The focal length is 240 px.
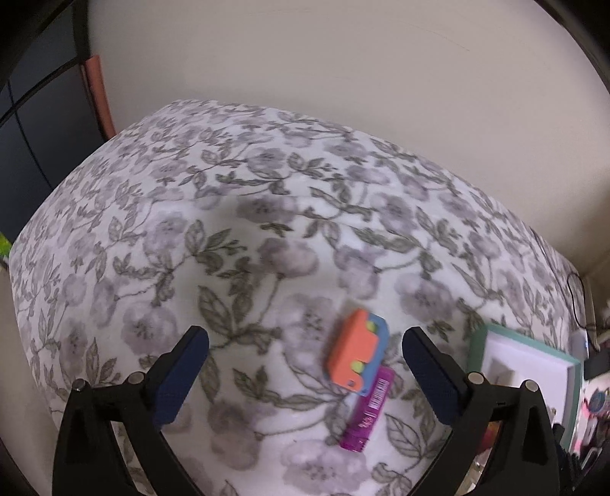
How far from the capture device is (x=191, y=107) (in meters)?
0.48

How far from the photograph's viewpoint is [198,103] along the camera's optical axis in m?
0.49

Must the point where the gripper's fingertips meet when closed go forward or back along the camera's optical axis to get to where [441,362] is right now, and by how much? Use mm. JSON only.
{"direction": "back", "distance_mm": 55}

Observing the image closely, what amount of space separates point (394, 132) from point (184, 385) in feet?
1.61

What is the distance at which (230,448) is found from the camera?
0.464 ft

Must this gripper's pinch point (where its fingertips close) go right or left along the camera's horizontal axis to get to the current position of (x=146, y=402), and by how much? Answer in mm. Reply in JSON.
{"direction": "left", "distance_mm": 53}

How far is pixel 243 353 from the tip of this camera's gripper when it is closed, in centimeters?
9.0

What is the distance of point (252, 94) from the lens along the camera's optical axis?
1.516 ft

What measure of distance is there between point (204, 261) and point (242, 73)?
0.51 meters

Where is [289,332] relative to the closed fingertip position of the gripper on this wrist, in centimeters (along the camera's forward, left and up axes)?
(7.2, 1.2, -2.7)

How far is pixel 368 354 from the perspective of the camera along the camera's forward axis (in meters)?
0.18

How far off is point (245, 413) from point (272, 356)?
0.186 ft

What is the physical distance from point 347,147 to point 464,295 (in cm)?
29.8

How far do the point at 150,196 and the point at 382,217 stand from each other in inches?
13.01

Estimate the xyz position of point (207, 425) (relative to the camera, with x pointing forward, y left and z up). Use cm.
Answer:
(15.0, 8.2, -13.8)

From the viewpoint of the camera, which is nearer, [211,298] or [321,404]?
[321,404]

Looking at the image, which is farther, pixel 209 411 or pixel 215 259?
pixel 215 259

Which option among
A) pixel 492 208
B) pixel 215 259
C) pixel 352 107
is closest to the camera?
pixel 215 259

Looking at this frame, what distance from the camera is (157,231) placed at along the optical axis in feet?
0.82

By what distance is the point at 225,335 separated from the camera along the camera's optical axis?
195 millimetres

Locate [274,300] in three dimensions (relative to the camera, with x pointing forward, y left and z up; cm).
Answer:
(21.8, 2.8, -3.6)

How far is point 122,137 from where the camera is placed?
0.41m

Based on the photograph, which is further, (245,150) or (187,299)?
(245,150)

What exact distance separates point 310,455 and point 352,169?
0.36m

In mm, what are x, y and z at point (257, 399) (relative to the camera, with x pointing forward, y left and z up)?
(169, 38, -114)

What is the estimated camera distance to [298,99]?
427 millimetres

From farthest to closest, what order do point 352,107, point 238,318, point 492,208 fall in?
point 352,107, point 492,208, point 238,318
